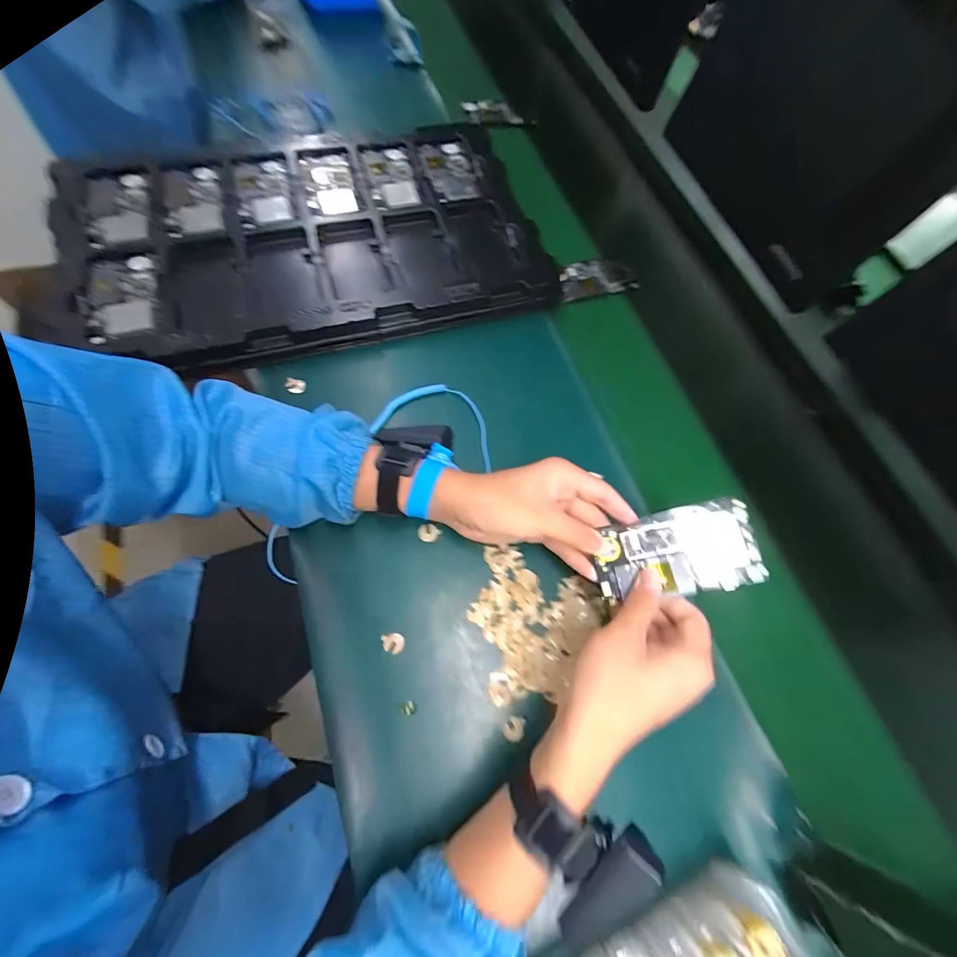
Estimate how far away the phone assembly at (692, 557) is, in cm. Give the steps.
Edge pixels: (595, 572), (756, 539)
Actual size: about 13.7 cm
Size in the image = sqrt((756 - 595)^2 + (572 - 539)^2) = 164 px
Focal length: about 410 px
Distance = focal length * actual size / size in the image = 410 * 13.7 / 164 = 34.2 cm
